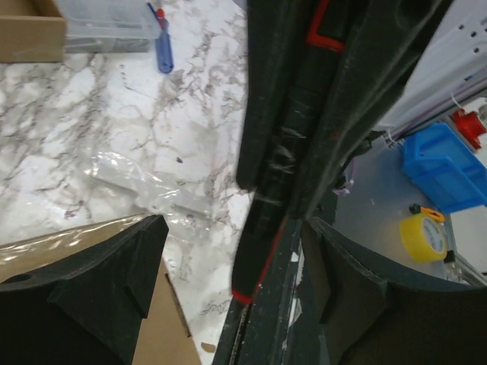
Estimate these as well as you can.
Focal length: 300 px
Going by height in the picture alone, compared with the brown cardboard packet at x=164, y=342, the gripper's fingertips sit higher.
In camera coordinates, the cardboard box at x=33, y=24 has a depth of 301 millimeters.
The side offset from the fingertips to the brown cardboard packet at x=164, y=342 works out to 61 millimeters to the left.
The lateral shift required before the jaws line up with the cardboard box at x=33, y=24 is 210 millimeters to the left.
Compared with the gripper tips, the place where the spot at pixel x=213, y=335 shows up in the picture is lower.
